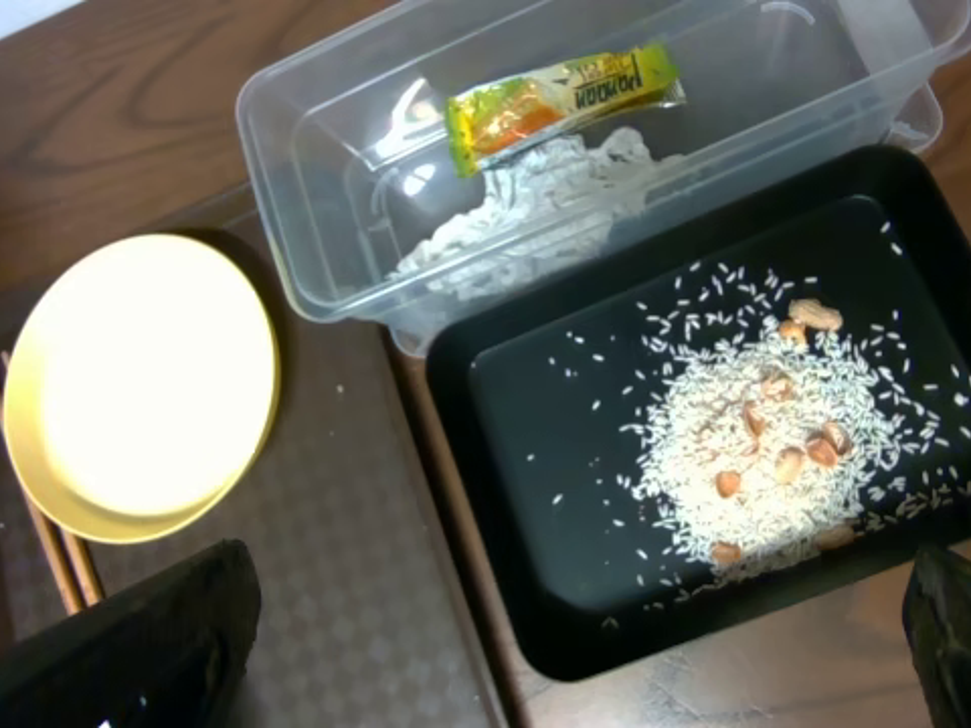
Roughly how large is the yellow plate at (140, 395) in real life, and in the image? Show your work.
Real span: about 18.7 cm
Edges: (31, 497), (248, 280)
Apparent span = sqrt((248 - 31)^2 + (497 - 280)^2) = 307 px
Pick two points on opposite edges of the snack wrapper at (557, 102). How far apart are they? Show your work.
Real span: about 13.3 cm
Edges: (450, 139), (672, 63)
Apparent span = sqrt((672 - 450)^2 + (139 - 63)^2) = 235 px
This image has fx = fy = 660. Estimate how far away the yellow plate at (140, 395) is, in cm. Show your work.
Distance from the camera = focal length * real span / apparent span = 660 * 18.7 / 307 = 40.2 cm
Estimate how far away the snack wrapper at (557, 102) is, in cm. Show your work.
Distance from the camera = focal length * real span / apparent span = 660 * 13.3 / 235 = 37.4 cm
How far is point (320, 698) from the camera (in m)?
0.362
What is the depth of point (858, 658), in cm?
32.3
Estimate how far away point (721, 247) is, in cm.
36.2
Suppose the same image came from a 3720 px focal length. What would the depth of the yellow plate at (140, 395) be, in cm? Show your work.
Distance from the camera = focal length * real span / apparent span = 3720 * 18.7 / 307 = 226.6 cm
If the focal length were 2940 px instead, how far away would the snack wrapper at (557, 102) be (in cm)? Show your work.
Distance from the camera = focal length * real span / apparent span = 2940 * 13.3 / 235 = 166.4 cm
